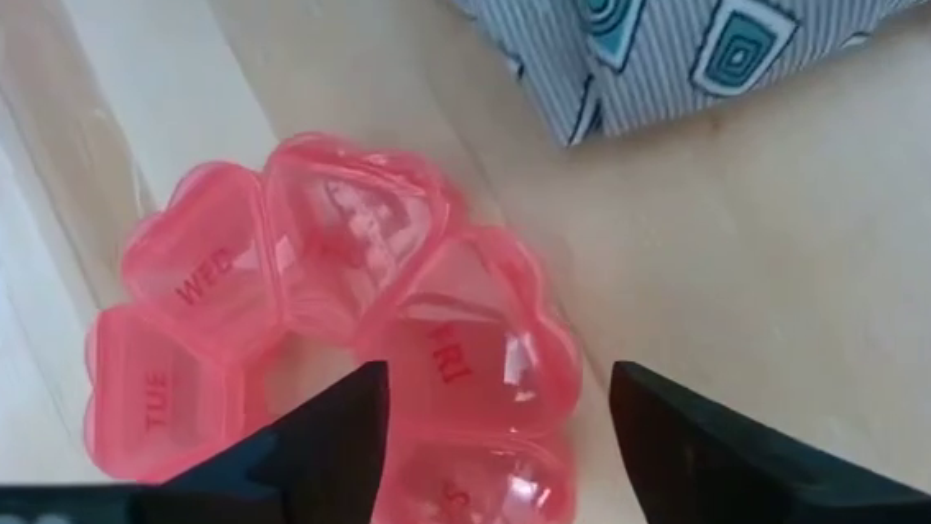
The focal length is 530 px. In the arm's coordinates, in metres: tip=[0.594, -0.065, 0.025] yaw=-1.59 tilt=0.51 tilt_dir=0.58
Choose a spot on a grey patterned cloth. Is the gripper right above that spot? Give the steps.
Grey patterned cloth: at (715, 45)
Where the gripper would land: (507, 385)
Error right in the image ≈ 0.041 m
Error up in the image ≈ 0.061 m
Image right, in the arm's axes = (cos(yaw), sin(yaw)) = (cos(-1.59), sin(-1.59)) = (-0.019, -1.000)
Image up, in the arm's axes = (-sin(yaw), cos(yaw)) = (1.000, -0.019)
Move = error right × image right + error up × image up = 0.041 × (-0.019, -1.000) + 0.061 × (1.000, -0.019) = (0.060, -0.042) m
New position = tip + move = (0.594, -0.065) + (0.060, -0.042) = (0.654, -0.107) m
Distance to move = √(0.060² + (-0.042)²) = 0.073 m
Lined up (within 0.02 m)? 0.073 ≥ 0.02, so no
